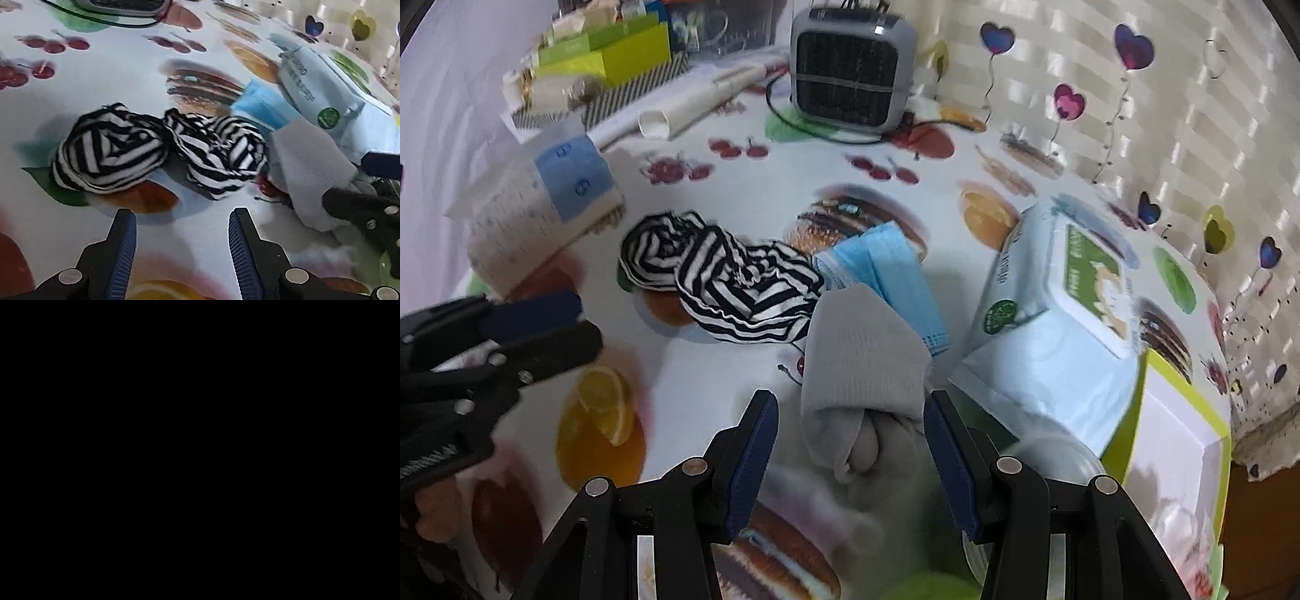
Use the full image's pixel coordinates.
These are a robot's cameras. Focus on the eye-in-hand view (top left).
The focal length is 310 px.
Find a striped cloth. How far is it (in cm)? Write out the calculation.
Pixel: (157, 150)
Opposite edges: (52, 173), (164, 128)
Span in the image = √((164 - 52)² + (173 - 128)²) = 121 px
Actual span ≈ 7.3 cm
Depth = focal length · actual span / span in the image = 310 · 7.3 / 121 = 18.7 cm
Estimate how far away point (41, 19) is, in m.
0.293
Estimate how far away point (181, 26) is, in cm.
38.0
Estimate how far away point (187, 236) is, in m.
0.177
